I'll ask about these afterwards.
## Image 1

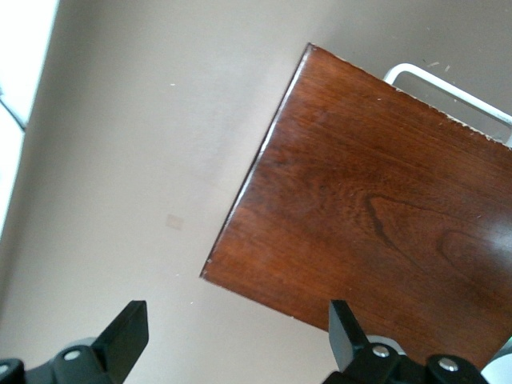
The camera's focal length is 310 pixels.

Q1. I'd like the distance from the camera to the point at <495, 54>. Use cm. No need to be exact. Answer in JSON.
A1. {"value_cm": 45}

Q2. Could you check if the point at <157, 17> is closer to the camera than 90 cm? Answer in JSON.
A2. {"value": true}

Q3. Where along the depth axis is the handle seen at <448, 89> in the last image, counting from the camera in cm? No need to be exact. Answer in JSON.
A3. {"value_cm": 45}

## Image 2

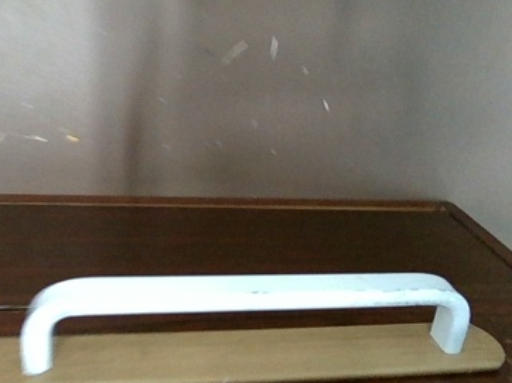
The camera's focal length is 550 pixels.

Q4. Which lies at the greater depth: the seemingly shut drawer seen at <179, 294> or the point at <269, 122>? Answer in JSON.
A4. {"value": "point at <269, 122>"}

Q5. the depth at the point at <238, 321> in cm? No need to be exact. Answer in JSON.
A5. {"value_cm": 22}

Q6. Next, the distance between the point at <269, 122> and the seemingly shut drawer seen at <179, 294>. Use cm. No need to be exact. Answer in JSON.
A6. {"value_cm": 17}

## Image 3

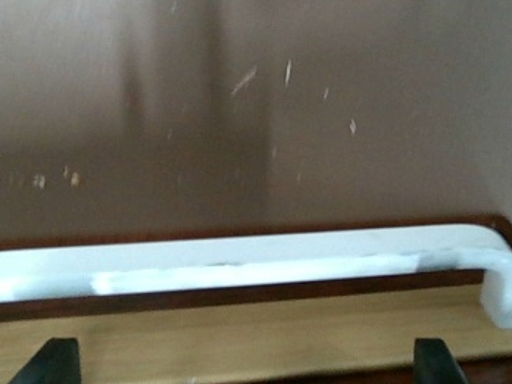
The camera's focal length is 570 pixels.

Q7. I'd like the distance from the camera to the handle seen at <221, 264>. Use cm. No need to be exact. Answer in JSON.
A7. {"value_cm": 15}

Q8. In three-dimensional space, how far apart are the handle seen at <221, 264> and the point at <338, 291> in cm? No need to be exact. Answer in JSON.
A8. {"value_cm": 8}

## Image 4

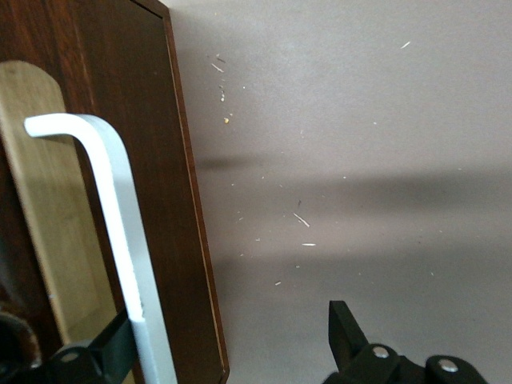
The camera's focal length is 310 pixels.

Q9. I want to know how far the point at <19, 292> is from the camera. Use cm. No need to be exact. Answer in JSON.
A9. {"value_cm": 12}

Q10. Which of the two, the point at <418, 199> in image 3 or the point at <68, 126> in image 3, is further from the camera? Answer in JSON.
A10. {"value": "point at <418, 199> in image 3"}

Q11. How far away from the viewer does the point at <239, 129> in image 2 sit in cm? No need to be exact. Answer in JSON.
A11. {"value_cm": 33}

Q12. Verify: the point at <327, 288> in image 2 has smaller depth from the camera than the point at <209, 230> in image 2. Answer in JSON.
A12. {"value": true}

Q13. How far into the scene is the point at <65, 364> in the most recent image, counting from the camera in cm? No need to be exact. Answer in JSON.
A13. {"value_cm": 10}

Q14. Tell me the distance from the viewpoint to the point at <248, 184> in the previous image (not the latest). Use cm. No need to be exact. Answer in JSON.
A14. {"value_cm": 32}

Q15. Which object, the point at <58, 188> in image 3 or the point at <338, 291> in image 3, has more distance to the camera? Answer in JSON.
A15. {"value": "point at <58, 188> in image 3"}

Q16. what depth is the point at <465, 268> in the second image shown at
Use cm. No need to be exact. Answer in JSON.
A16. {"value_cm": 29}

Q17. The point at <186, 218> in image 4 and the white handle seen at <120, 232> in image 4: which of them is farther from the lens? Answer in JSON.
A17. {"value": "point at <186, 218> in image 4"}

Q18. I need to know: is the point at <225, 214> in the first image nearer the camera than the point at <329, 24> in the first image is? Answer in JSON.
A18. {"value": false}

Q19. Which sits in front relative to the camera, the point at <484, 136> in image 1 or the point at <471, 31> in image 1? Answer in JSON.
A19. {"value": "point at <484, 136> in image 1"}

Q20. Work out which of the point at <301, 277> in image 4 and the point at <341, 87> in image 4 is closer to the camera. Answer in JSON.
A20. {"value": "point at <341, 87> in image 4"}

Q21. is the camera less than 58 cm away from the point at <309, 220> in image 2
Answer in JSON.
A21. {"value": true}

